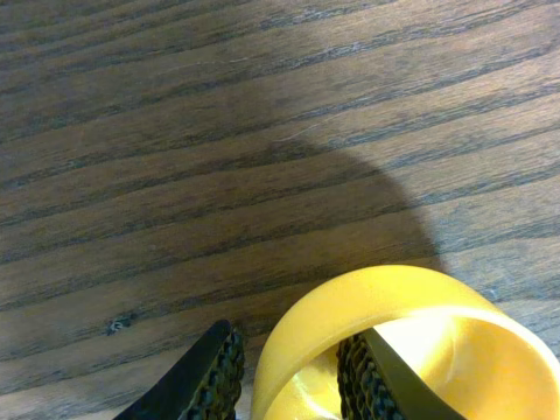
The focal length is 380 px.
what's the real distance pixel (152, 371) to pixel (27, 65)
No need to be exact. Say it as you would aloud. eight centimetres
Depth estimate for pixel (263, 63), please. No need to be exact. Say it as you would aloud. nine centimetres
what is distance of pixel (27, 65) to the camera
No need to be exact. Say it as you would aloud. nine centimetres
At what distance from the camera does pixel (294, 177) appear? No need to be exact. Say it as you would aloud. ten centimetres
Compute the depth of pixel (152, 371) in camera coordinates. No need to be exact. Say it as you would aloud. ten centimetres
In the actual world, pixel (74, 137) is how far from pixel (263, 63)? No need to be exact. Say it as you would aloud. five centimetres
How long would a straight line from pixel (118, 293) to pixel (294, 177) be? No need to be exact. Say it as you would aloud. five centimetres
